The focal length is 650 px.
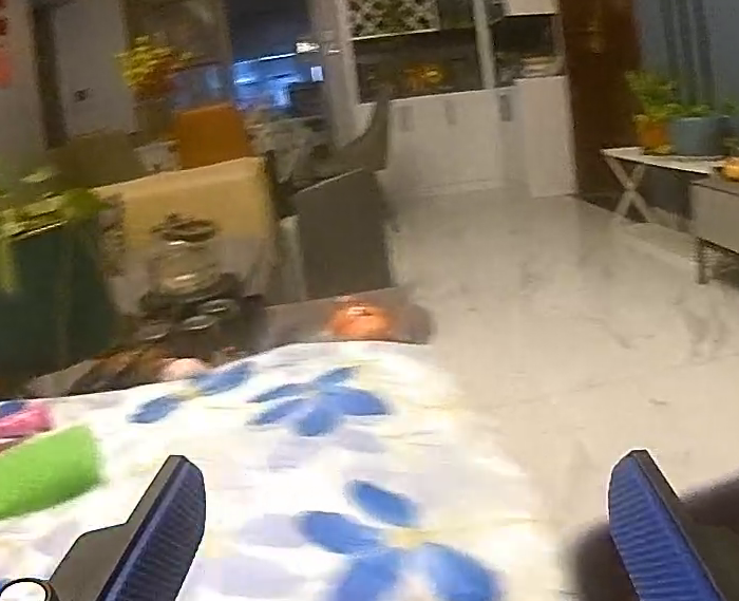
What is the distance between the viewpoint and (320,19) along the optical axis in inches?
187.76

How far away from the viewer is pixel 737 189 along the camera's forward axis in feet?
6.07

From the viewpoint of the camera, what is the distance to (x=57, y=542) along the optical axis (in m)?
0.33

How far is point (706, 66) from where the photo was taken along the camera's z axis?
2.46 metres

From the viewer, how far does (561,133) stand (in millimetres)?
4319

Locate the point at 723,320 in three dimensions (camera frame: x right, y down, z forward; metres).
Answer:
(1.105, 0.062, 1.831)

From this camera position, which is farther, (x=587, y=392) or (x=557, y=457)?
(x=587, y=392)

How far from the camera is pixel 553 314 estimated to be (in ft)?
7.08

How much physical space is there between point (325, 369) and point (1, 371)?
0.41m

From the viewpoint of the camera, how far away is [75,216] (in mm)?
611

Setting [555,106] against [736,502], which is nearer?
[736,502]

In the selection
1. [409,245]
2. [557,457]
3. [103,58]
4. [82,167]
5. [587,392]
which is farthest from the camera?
[103,58]

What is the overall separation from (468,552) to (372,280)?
2.01 meters

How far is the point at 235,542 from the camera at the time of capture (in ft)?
0.94

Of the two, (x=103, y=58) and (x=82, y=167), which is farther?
(x=103, y=58)

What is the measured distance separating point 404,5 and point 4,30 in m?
2.96

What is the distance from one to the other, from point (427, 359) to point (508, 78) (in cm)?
454.9

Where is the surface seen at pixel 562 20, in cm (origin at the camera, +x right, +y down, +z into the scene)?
(130.9, -193.6, 407.7)

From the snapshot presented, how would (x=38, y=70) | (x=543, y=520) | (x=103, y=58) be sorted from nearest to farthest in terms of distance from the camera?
(x=543, y=520)
(x=38, y=70)
(x=103, y=58)

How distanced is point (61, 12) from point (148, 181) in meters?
3.55

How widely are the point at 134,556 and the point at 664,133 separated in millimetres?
2767

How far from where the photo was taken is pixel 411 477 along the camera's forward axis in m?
0.34

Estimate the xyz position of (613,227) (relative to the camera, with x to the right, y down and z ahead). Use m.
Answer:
(1.258, -0.379, 3.197)
